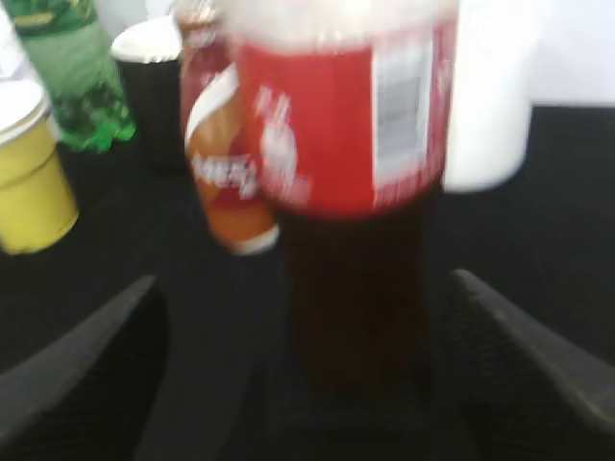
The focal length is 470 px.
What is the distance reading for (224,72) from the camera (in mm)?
212

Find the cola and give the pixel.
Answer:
(350, 192)

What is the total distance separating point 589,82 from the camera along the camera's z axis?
0.373m

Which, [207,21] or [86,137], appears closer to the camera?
[207,21]

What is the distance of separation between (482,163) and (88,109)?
0.287m

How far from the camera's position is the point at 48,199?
28.6 cm

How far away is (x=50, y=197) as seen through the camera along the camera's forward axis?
287 millimetres

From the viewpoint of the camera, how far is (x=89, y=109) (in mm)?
360

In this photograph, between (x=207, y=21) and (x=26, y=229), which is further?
(x=26, y=229)

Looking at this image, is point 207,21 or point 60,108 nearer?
point 207,21

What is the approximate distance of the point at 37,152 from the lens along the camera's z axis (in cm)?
27.3

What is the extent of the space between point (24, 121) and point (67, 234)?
75 mm

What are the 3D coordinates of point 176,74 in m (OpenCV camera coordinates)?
(-0.085, -0.089, 0.303)

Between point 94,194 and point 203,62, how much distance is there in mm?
165

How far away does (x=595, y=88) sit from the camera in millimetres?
375

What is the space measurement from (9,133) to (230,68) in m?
0.134

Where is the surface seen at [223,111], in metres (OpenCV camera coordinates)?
(-0.040, -0.047, 0.219)

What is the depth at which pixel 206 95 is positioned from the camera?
21.8 cm
